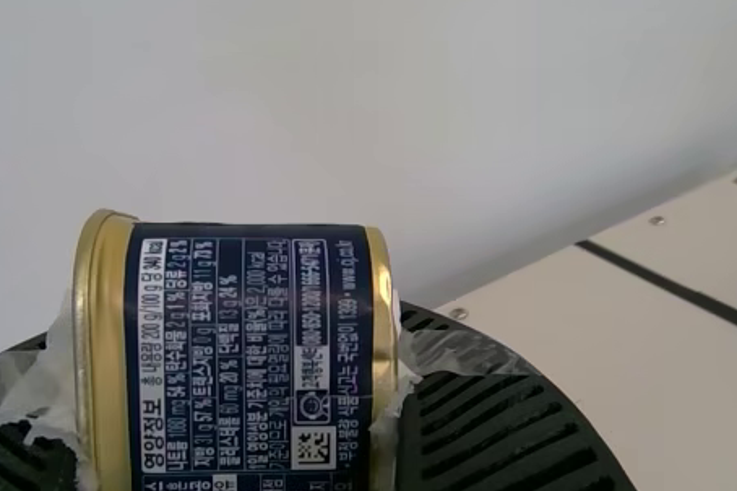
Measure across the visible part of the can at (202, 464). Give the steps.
Physical size ≈ 4.4 cm
Edges: (93, 464), (374, 464)
Size in pixels = 374 - 93 = 281 px
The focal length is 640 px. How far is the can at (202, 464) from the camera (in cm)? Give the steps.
Depth = focal length * physical size / size in pixels = 640 * 4.4 / 281 = 10.0 cm
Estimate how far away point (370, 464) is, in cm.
10.1
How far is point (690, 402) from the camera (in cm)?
43.6
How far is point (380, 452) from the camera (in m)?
0.101
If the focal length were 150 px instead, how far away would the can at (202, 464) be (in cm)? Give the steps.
Depth = focal length * physical size / size in pixels = 150 * 4.4 / 281 = 2.3 cm
